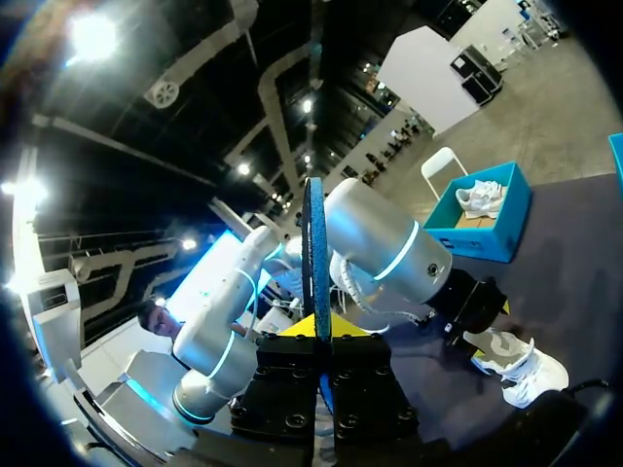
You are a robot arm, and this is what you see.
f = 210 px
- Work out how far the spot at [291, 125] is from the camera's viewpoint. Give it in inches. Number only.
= 247.7
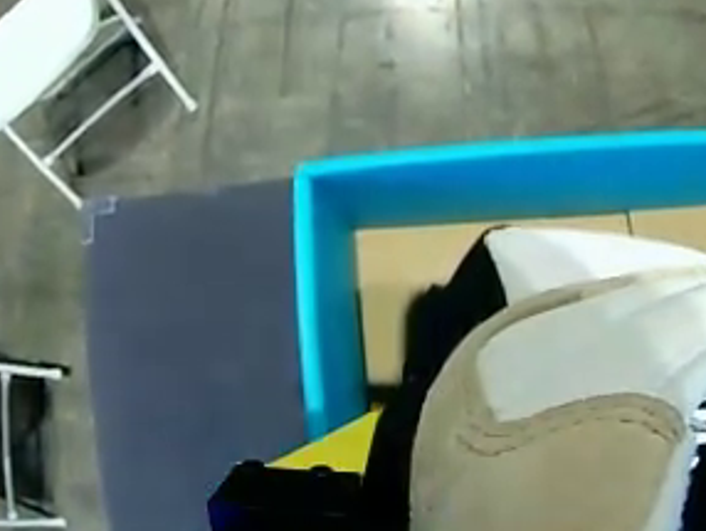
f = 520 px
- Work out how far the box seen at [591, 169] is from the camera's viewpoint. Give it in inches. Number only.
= 10.4
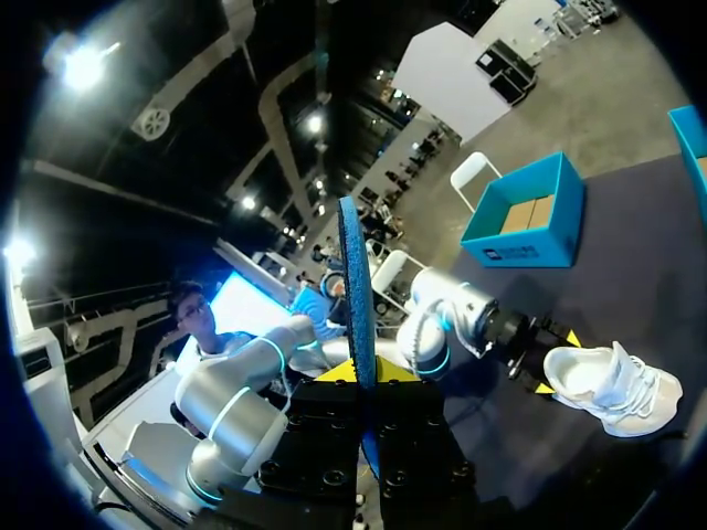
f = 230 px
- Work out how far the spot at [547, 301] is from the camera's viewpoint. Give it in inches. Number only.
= 17.2
